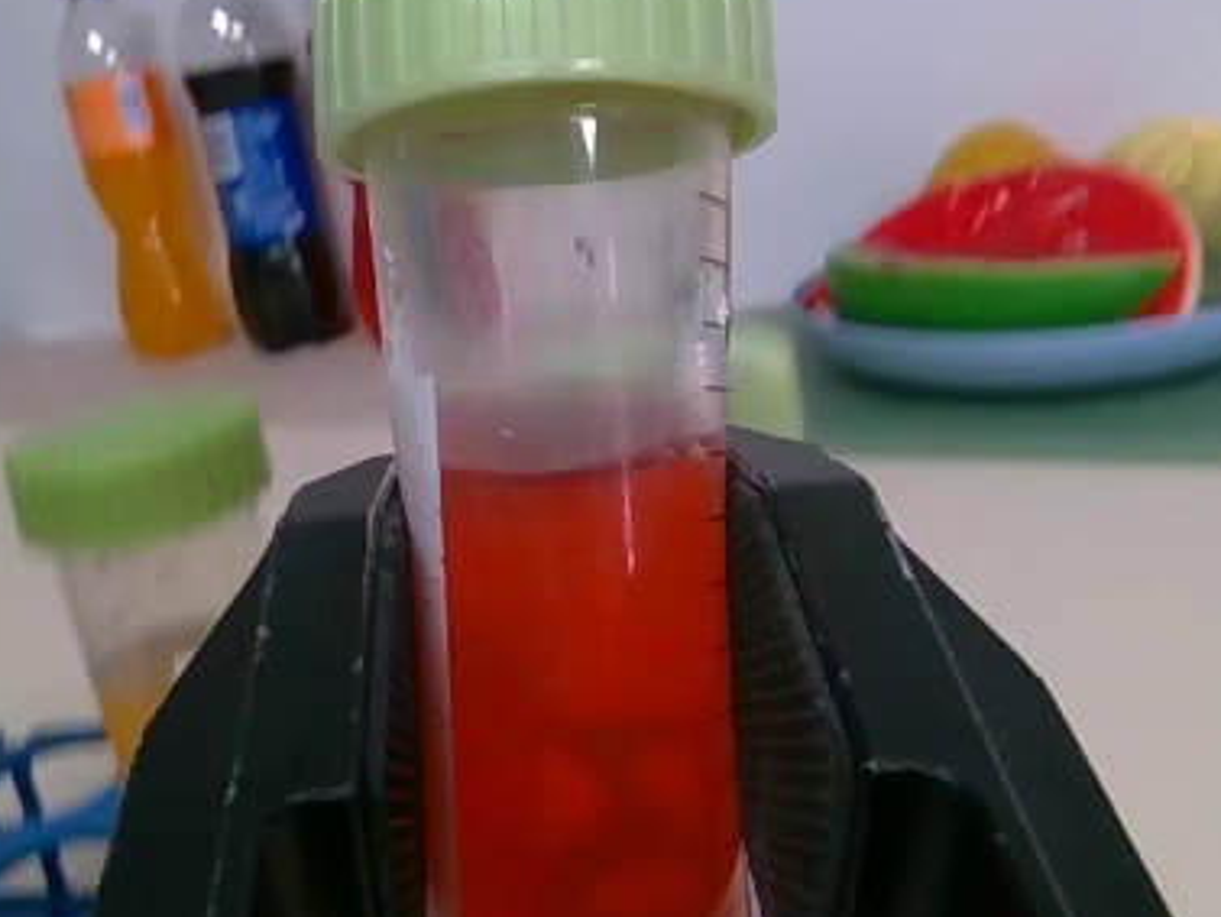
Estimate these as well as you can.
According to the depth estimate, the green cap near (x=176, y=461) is 16.6 centimetres from the camera.
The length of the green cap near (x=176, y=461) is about 3.4 centimetres.
